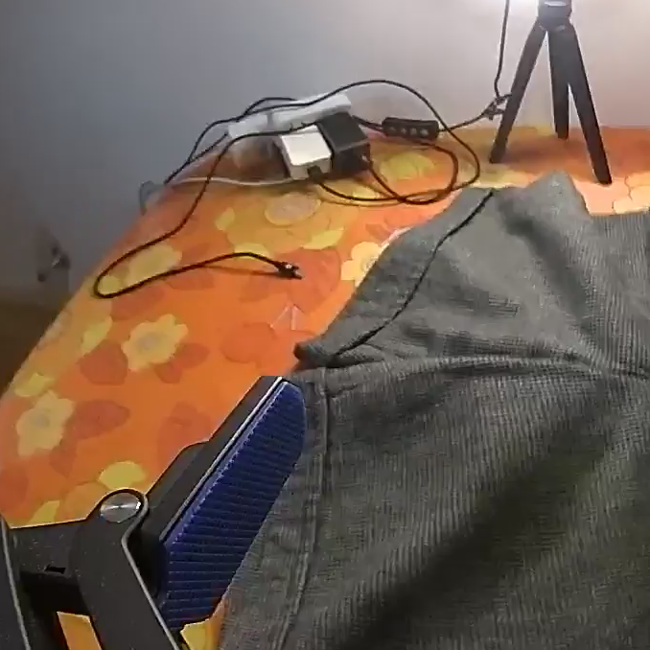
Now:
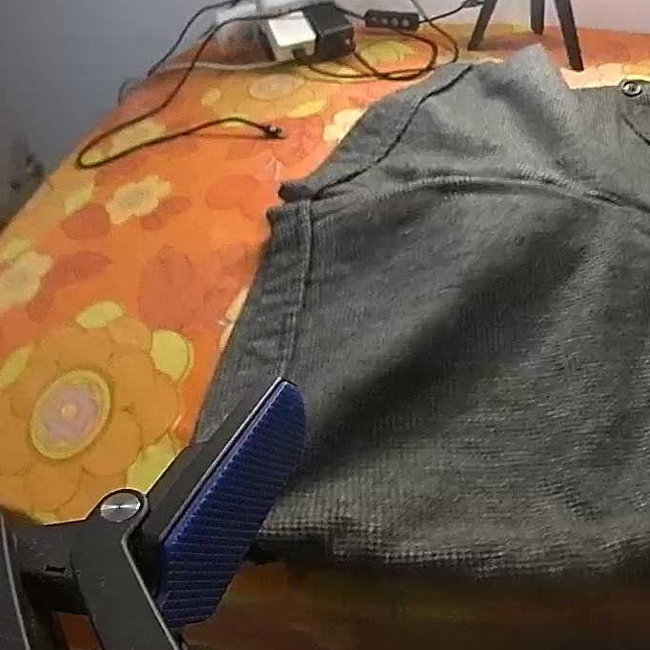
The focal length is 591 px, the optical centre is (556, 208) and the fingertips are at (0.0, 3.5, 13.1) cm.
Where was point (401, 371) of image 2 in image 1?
[420, 581]
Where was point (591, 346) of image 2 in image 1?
[615, 542]
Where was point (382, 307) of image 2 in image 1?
[401, 504]
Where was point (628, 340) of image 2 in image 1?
out of view
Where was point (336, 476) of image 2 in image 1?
out of view
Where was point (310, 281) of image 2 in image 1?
[328, 464]
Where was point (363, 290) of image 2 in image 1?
[382, 481]
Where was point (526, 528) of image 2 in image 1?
out of view
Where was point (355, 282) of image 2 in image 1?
[373, 470]
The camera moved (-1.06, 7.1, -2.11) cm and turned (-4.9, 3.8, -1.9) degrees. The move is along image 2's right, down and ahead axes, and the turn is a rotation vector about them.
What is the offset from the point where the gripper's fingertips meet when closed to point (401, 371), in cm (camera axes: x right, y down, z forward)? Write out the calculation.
Match in image 1: (420, 581)
Lens distortion: too large to triangulate
Depth by eye ≈ 25.0 cm
Right of the camera ≈ -6.9 cm
Down from the camera ≈ 7.3 cm
From the fingertips = (right, down, depth) - fingertips = (-6.9, 7.3, 25.0) - (0.0, 3.5, 13.1) = (-6.9, 3.8, 11.9) cm
If I closed now, would that point be between the fingertips? no
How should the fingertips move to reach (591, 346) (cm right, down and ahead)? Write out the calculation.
Match in image 1: (615, 542)
Lens distortion: too large to triangulate
Depth by eye ≈ 28.2 cm
Right of the camera = (x - centre x) · depth / focal length = (591 - 556) · 28.2 / 591 = 1.7 cm
Down from the camera = (y - centre y) · depth / focal length = (346 - 208) · 28.2 / 591 = 6.6 cm
From the fingertips = (right, down, depth) - fingertips = (1.7, 6.6, 28.2) - (0.0, 3.5, 13.1) = (1.7, 3.1, 15.1) cm
If I closed now, would that point be between the fingertips? no
